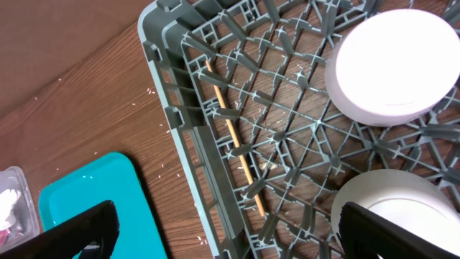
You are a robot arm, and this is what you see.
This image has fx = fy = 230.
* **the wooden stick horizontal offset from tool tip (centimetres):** 0.3 to the right
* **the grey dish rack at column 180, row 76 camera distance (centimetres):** 35.0
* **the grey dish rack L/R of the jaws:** left
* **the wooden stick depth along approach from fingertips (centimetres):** 23.5
